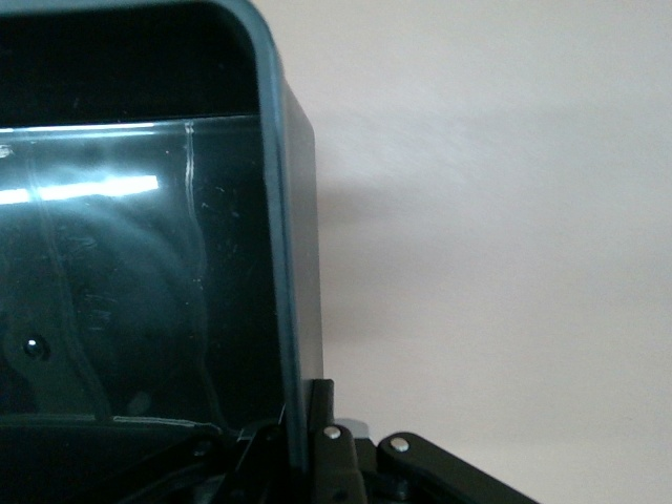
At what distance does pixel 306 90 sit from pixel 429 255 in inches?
6.01

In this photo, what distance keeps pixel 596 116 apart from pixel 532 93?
51 millimetres

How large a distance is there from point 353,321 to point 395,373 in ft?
0.182

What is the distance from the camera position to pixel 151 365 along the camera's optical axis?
22.4 centimetres

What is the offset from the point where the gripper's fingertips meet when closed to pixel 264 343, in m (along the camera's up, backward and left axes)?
(0.012, -0.052, 0.029)

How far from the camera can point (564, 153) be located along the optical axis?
11.78 inches

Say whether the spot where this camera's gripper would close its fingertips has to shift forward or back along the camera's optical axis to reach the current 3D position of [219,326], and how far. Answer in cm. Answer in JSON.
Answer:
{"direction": "forward", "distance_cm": 5.3}

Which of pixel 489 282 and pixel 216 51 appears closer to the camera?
pixel 216 51

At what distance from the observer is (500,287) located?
0.316 metres

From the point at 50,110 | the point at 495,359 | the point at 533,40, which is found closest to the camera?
the point at 50,110

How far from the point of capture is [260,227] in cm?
19.9

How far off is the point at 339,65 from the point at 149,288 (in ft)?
0.649

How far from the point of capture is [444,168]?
0.989 feet

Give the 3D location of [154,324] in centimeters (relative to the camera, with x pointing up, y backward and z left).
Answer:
(-3.9, -21.9, 10.0)

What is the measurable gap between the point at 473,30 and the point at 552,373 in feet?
0.887

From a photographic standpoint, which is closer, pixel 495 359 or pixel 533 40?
pixel 533 40

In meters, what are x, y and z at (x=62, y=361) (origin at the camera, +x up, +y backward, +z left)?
(-0.061, -0.227, 0.156)

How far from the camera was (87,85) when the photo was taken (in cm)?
13.8

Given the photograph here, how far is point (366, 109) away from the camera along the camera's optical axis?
29.4cm

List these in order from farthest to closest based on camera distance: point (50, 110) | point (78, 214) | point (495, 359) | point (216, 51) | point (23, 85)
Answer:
1. point (495, 359)
2. point (78, 214)
3. point (50, 110)
4. point (23, 85)
5. point (216, 51)

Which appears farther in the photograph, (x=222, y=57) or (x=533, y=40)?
(x=533, y=40)

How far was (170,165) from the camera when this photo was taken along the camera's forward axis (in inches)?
7.87

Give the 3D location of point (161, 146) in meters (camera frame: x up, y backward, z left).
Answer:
(0.052, -0.198, 0.087)

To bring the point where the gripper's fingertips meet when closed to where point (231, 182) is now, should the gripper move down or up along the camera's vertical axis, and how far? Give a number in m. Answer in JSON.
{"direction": "up", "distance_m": 0.095}

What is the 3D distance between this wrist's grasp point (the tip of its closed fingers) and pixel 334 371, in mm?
168

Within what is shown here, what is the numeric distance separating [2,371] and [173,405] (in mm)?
101

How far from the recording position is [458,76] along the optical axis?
29.0 cm
